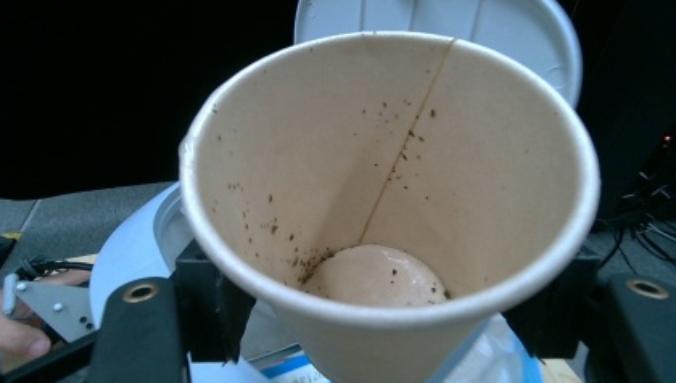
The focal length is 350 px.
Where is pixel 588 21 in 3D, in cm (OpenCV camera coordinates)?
(77.3, -52.4, 107.2)

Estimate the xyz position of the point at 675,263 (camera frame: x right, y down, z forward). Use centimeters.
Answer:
(134.8, 28.6, 139.4)

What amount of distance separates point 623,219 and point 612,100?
55.8 centimetres

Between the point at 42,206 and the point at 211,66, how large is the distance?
1.06 meters

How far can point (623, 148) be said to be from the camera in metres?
1.25

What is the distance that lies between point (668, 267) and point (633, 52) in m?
0.88

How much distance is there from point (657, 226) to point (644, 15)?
3.269 ft

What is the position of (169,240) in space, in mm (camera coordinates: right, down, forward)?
(-101, 30, 210)

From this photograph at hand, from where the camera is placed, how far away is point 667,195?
4.864ft

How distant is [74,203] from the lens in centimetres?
155.0

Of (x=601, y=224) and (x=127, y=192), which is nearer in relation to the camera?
(x=601, y=224)

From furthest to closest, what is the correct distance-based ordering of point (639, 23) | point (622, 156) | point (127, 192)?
1. point (127, 192)
2. point (622, 156)
3. point (639, 23)

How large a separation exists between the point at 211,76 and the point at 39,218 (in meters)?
1.01

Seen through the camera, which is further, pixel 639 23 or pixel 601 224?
pixel 601 224

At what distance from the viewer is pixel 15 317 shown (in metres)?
0.29

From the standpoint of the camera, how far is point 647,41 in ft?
3.44

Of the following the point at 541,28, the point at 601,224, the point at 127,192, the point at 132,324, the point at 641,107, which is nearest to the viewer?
the point at 132,324

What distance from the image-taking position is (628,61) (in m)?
1.10

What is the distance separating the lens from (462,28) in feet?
0.49

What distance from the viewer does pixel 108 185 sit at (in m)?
1.38

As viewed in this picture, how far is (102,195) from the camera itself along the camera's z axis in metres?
1.59

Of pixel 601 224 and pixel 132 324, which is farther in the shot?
pixel 601 224

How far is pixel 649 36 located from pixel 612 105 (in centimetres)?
22.8
